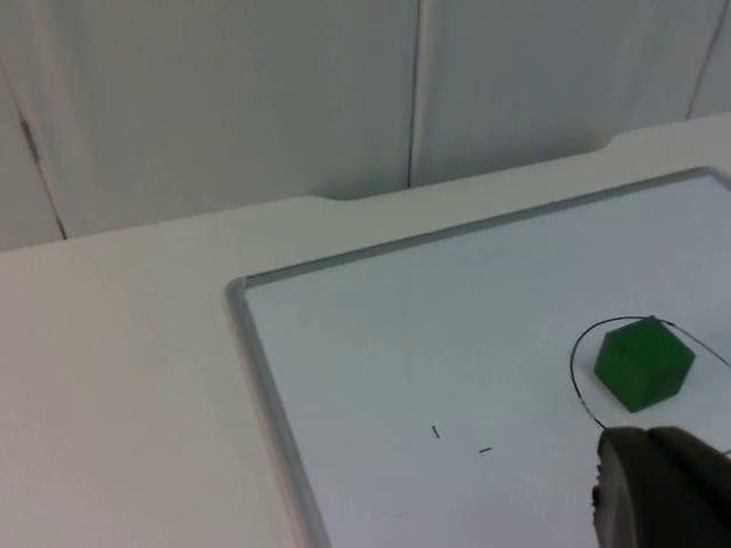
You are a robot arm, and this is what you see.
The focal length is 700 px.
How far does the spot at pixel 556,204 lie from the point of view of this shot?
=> About 30.9 in
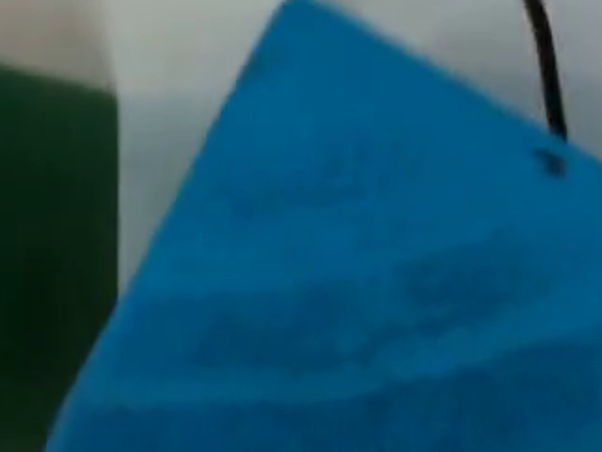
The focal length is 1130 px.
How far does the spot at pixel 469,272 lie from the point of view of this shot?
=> About 3.5 in
